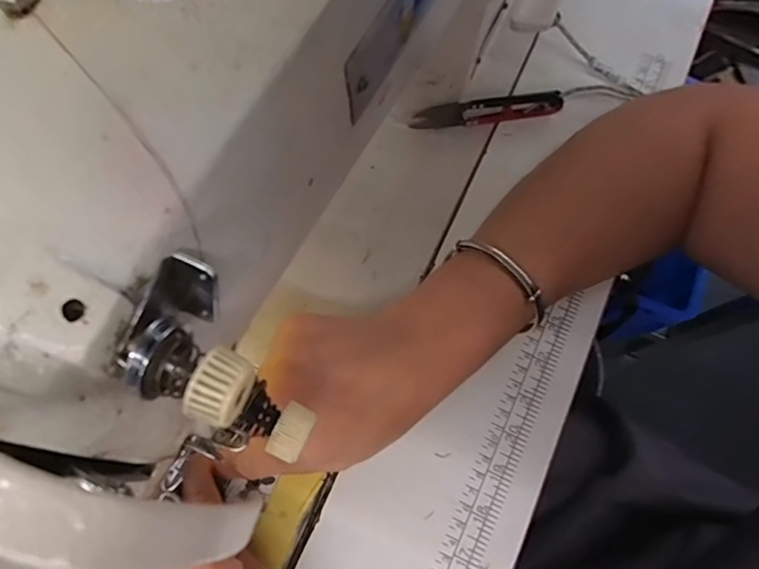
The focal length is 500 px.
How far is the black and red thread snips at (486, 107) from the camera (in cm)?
34.8
